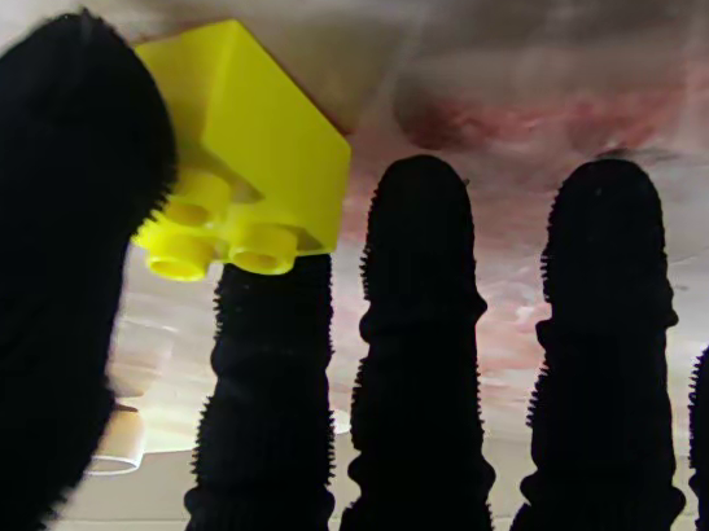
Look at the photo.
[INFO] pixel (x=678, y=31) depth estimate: 87 millimetres
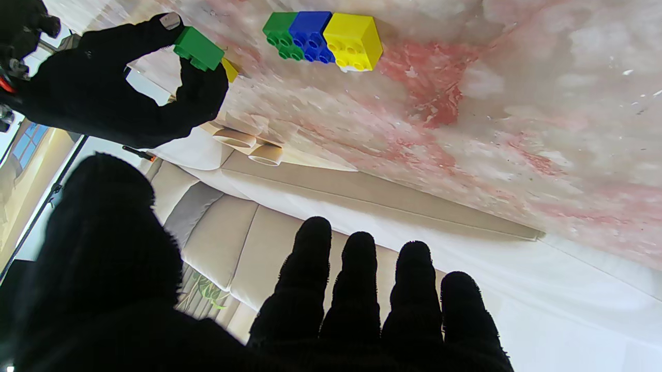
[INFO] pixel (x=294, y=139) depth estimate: 595 millimetres
